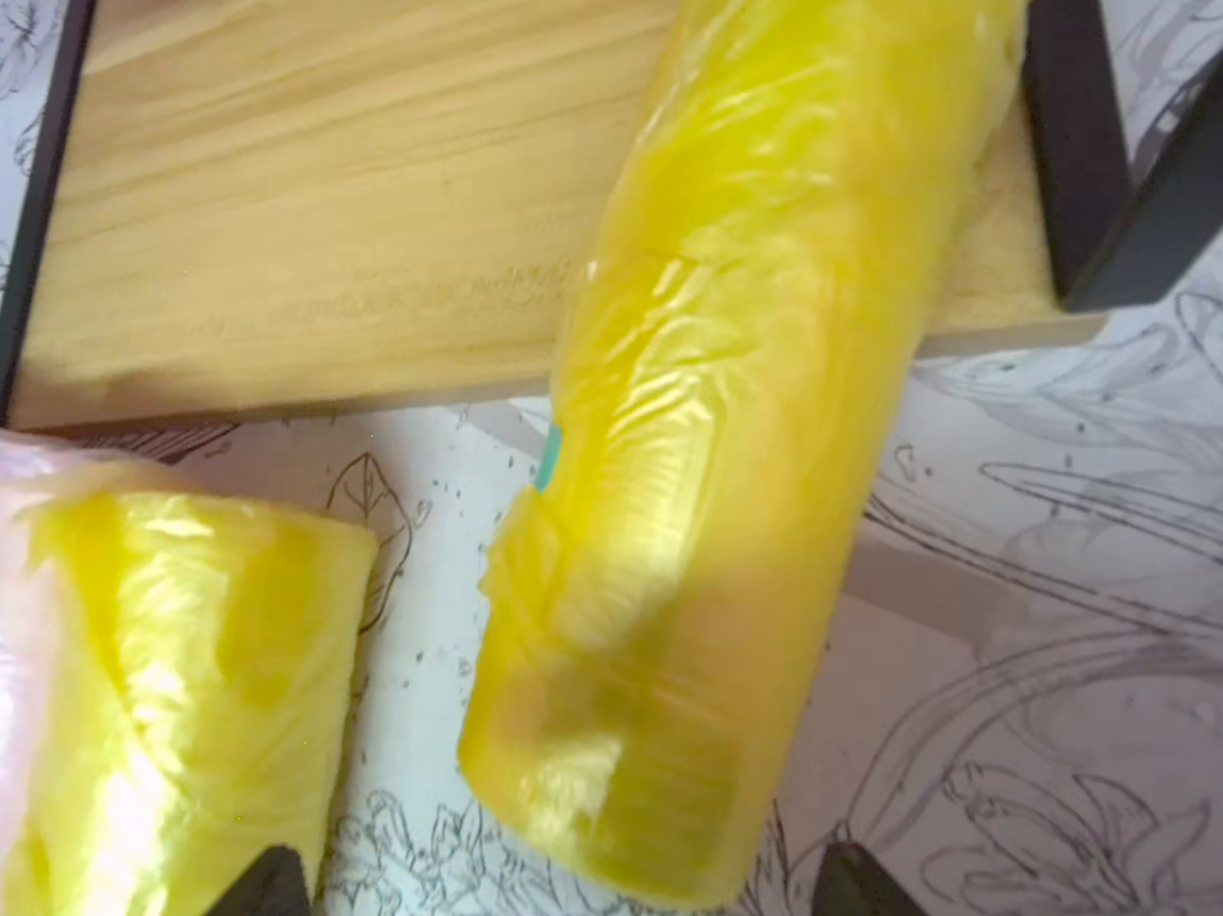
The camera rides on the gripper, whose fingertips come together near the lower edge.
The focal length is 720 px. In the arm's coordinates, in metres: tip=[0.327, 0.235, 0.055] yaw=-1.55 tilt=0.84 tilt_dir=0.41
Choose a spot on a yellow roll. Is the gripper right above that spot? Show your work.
Yellow roll: pixel (749, 385)
Going straight down, the gripper lands at: (589, 875)
Offset right in the image ~ 0.029 m
Offset up in the image ~ 0.060 m
Image right, in the arm's axes = (cos(yaw), sin(yaw)) = (cos(-1.55), sin(-1.55)) = (0.021, -1.000)
Image up, in the arm's axes = (-sin(yaw), cos(yaw)) = (1.000, 0.021)
Move = offset right * image right + offset up * image up = 0.029 * (0.021, -1.000) + 0.060 * (1.000, 0.021) = (0.061, -0.028) m
New position = tip + move = (0.327, 0.235) + (0.061, -0.028) = (0.388, 0.207) m
Length of the move = sqrt(0.061**2 + (-0.028)**2) = 0.067 m
Lined up (within 0.02 m)? 0.067 >= 0.02, so no
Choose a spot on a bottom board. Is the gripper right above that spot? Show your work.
Bottom board: pixel (328, 186)
Going straight down, the gripper lands at: (589, 875)
Offset right in the image ~ -0.079 m
Offset up in the image ~ 0.146 m
Image right, in the arm's axes = (cos(yaw), sin(yaw)) = (cos(-1.55), sin(-1.55)) = (0.021, -1.000)
Image up, in the arm's axes = (-sin(yaw), cos(yaw)) = (1.000, 0.021)
Move = offset right * image right + offset up * image up = -0.079 * (0.021, -1.000) + 0.146 * (1.000, 0.021) = (0.144, 0.082) m
New position = tip + move = (0.327, 0.235) + (0.144, 0.082) = (0.471, 0.317) m
Length of the move = sqrt(0.144**2 + 0.082**2) = 0.166 m
Lined up (within 0.02 m)? 0.166 >= 0.02, so no
